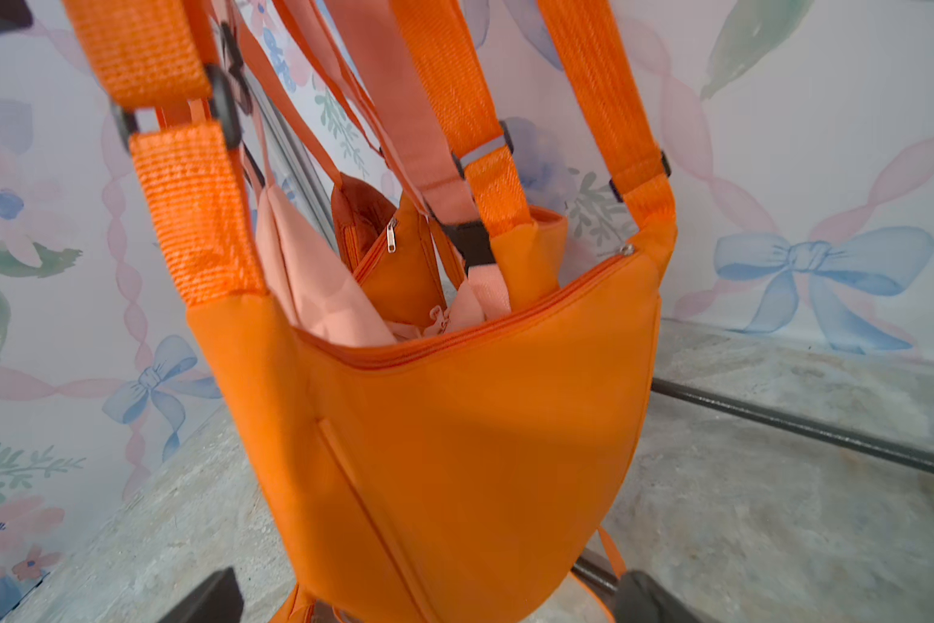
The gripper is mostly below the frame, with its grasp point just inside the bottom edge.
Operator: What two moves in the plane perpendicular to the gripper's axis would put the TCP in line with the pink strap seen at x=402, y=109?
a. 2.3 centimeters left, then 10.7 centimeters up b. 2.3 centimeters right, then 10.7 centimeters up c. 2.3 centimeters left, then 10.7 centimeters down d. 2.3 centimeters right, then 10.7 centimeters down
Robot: a
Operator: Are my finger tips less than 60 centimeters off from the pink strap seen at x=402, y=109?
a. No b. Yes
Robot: b
